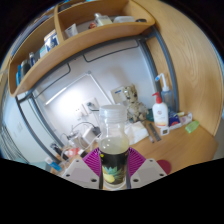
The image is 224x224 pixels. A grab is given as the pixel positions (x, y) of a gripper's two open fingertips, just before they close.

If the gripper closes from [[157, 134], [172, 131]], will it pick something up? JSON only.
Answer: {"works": true}

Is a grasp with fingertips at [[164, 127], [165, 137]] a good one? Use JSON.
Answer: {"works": false, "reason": "blocked"}

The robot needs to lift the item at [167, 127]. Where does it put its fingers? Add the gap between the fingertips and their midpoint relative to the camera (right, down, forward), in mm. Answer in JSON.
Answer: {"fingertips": [[158, 134], [170, 130]], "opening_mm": 71, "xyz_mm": [261, 105, 371]}

